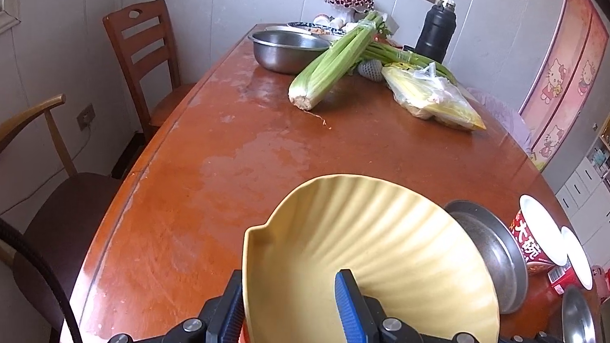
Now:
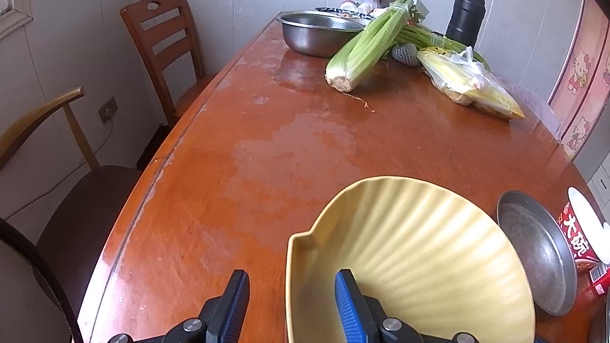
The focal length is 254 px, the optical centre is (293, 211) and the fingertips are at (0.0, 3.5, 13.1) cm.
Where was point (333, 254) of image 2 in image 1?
[289, 249]
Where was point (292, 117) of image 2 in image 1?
[254, 135]
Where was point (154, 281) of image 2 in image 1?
[132, 278]
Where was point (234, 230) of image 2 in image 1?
[199, 236]
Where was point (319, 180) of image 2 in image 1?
[272, 193]
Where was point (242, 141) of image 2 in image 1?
[209, 158]
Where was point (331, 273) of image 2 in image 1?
[289, 268]
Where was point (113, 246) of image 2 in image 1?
[97, 248]
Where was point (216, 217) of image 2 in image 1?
[185, 224]
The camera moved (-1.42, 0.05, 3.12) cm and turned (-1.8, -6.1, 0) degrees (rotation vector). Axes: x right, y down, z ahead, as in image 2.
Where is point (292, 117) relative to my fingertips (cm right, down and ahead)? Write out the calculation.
Same point in image 1: (254, 135)
Lens distortion: too large to triangulate
Depth ~ 25.5 cm
Right of the camera ~ -0.1 cm
Down from the camera ~ -9.8 cm
From the fingertips = (right, down, depth) - fingertips = (-0.1, -9.8, 25.5) - (0.0, 3.5, 13.1) = (-0.1, -13.3, 12.4) cm
Between the fingers? no
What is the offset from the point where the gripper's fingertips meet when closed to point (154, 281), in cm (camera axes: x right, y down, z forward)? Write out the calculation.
Same point in image 1: (132, 278)
Lens distortion: too large to triangulate
Depth ~ 14.0 cm
Right of the camera ~ -8.8 cm
Down from the camera ~ 4.5 cm
From the fingertips = (right, down, depth) - fingertips = (-8.8, 4.5, 14.0) - (0.0, 3.5, 13.1) = (-8.8, 1.0, 0.9) cm
Between the fingers? no
